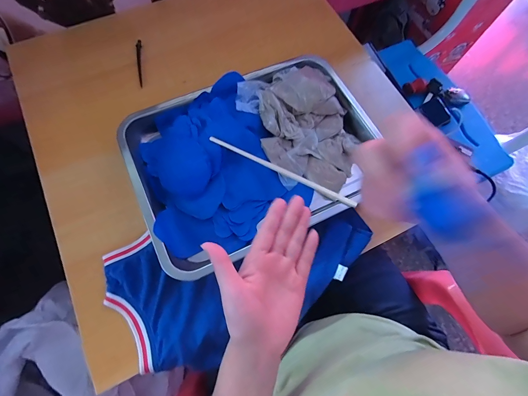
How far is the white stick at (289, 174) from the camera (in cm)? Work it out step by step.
Edge pixels: (209, 138), (356, 206)
Physical span ≈ 22.8 cm
Span in the image = sqrt((356 - 209)^2 + (206 - 138)^2) = 162 px
Focal length ≈ 270 px
Depth = focal length * physical span / span in the image = 270 * 22.8 / 162 = 38.0 cm
